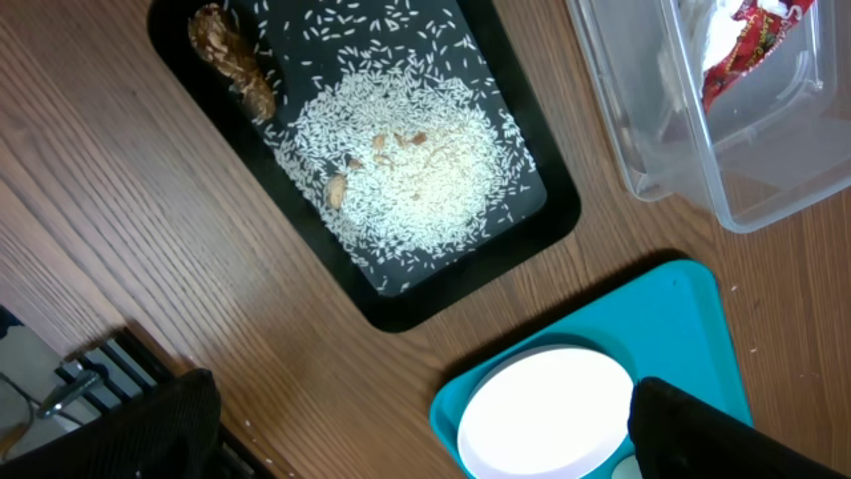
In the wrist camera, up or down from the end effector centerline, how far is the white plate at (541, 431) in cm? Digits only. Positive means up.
-31.1
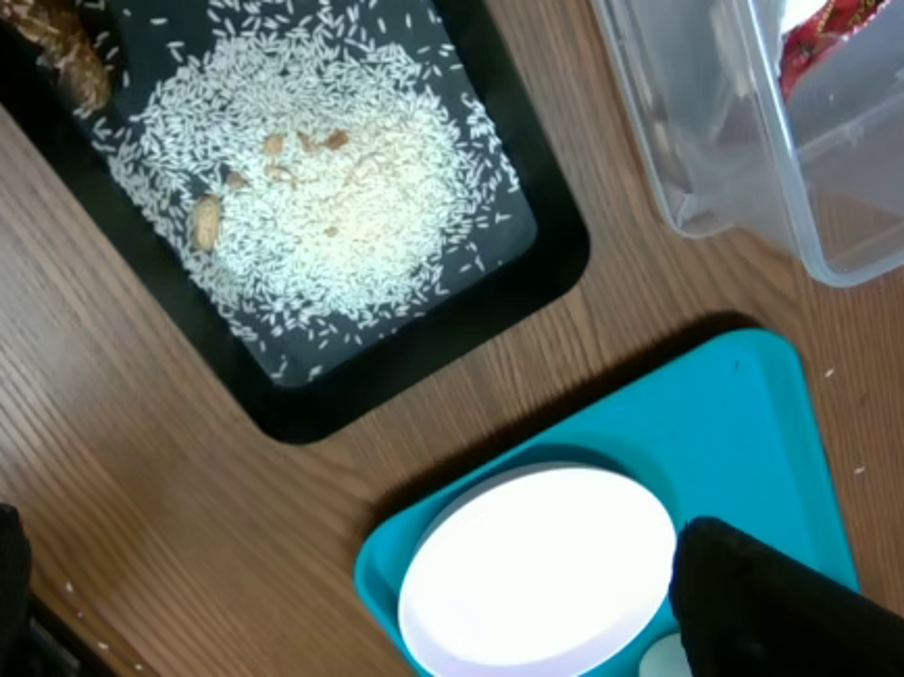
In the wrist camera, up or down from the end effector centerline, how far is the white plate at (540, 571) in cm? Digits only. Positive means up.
-28.5
